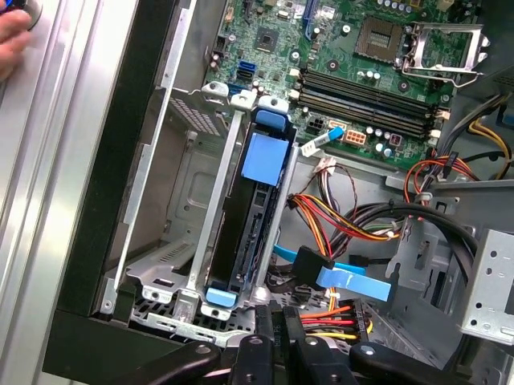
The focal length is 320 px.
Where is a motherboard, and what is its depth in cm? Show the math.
Position in the image: (325, 55)
Edges: (218, 34), (453, 89)
Size in the image = √((453 − 218)² + (89 − 34)²) = 241 px
Physical size ≈ 24.4 cm
Distance from the camera = focal length × physical size / size in the image = 320 × 24.4 / 241 = 32.4 cm
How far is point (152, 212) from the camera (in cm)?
27.1
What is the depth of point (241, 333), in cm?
17.2
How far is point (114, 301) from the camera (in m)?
0.173
